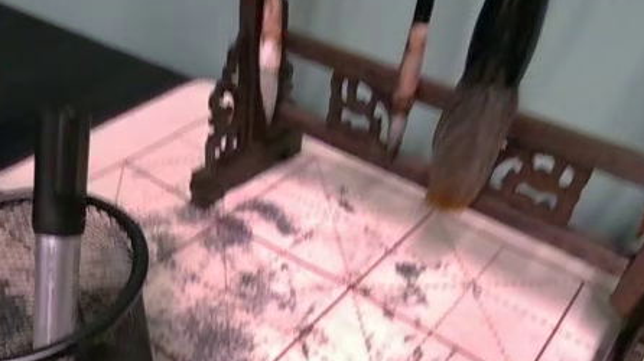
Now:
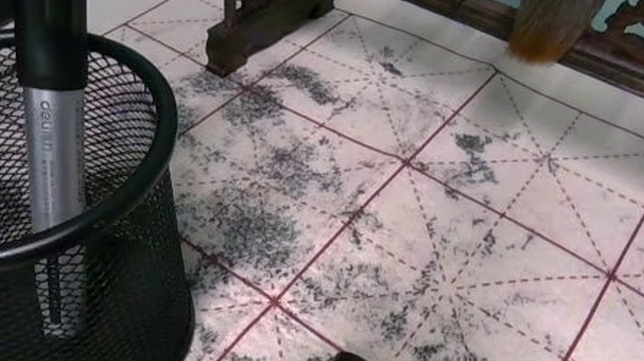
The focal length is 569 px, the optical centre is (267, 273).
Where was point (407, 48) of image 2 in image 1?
[360, 188]
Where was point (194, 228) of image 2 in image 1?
[169, 340]
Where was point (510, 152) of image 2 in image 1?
[441, 278]
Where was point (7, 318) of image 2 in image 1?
out of view
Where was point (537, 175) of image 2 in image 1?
[463, 299]
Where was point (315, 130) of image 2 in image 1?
[277, 257]
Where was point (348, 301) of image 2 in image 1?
out of view
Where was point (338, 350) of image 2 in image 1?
out of view
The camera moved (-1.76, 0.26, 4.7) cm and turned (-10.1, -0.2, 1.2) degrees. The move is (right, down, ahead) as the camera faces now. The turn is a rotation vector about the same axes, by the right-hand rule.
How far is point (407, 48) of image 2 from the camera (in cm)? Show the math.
In image 1: (360, 188)
Lens distortion: small
With the camera's turn undone = (360, 188) rotated by (10.1, 0.2, -1.2) degrees = (363, 79)
Disparity in x = 363 - 407 = -44 px
Pixels from centre = 363 - 267 = 96 px
Depth = (focal length * move right - pixels from centre * move ahead) / disparity = (569 * (-1.76) - 96 * 4.7) / (-44) = (-1001.44 - 451.2) / (-44) = -1452.64 / (-44) = 33.0 cm
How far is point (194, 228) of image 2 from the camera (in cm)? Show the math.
In image 1: (169, 340)
Lens distortion: small
With the camera's turn undone = (169, 340) rotated by (10.1, 0.2, -1.2) degrees = (172, 241)
Disparity in x = 172 - 194 = -22 px
Pixels from centre = 172 - 267 = -95 px
Depth = (focal length * move right - pixels from centre * move ahead) / disparity = (569 * (-1.76) - (-95) * 4.7) / (-22) = (-1001.44 - (-446.5)) / (-22) = -554.94 / (-22) = 25.2 cm
